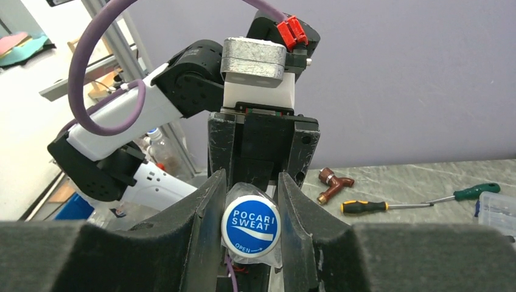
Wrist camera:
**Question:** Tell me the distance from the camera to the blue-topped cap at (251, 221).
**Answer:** It's roughly 0.120 m from the lens.

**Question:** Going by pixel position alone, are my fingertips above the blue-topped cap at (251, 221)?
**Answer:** Yes.

